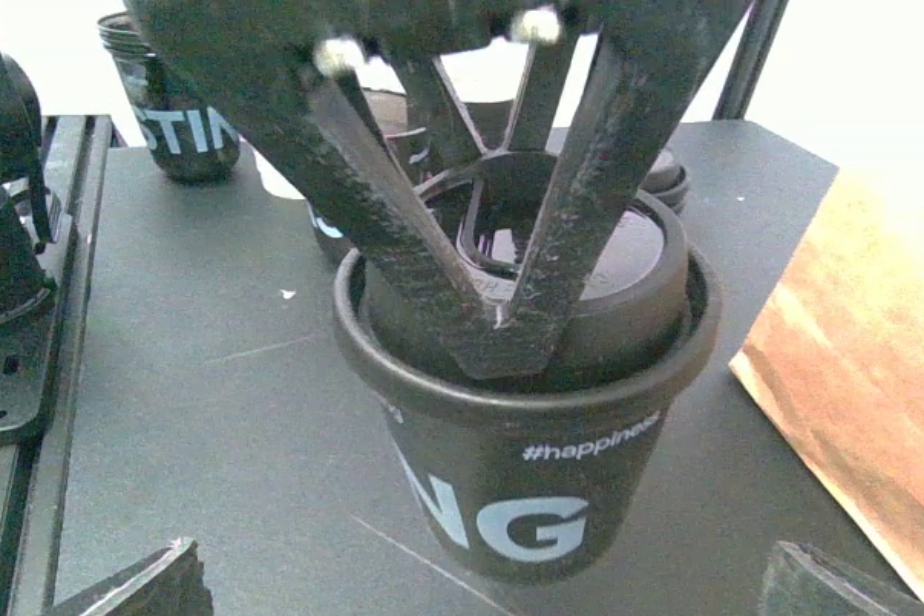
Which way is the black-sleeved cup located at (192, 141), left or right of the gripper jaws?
left
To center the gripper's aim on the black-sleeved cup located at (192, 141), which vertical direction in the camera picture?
up
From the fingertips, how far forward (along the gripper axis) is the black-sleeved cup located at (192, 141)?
389 mm
